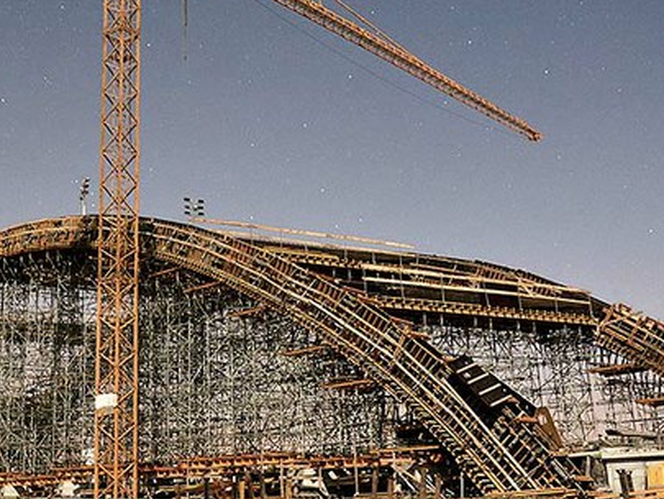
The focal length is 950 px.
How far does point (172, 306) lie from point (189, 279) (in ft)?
5.48

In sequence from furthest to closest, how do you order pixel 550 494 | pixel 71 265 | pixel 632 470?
pixel 71 265 > pixel 632 470 > pixel 550 494

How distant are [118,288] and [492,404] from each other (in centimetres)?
1734

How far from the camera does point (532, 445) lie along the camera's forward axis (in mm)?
36709

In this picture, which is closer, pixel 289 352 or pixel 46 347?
pixel 289 352

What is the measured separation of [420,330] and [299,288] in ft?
17.6

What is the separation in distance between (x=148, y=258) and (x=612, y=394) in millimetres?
23995

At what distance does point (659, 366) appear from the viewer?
159 feet

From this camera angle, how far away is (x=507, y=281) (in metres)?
49.0

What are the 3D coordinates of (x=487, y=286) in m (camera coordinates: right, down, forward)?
(7.87, 1.84, 49.34)

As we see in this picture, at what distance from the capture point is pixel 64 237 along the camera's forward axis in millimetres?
46994

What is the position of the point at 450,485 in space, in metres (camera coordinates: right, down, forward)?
(4.83, 9.71, 40.65)

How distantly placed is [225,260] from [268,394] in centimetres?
704

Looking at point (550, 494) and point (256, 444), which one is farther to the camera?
point (256, 444)

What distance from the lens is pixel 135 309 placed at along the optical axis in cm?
4320

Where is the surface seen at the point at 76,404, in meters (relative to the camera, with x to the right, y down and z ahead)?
(-14.31, 8.66, 53.05)

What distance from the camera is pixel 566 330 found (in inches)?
1956

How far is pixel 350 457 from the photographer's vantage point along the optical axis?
1621 inches

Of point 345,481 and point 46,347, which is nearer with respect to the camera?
point 345,481

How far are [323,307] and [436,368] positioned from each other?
5.27m

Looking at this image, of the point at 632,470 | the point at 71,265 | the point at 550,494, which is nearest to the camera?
the point at 550,494

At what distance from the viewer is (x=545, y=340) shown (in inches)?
1943

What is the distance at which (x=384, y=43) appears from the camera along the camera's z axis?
5943 cm
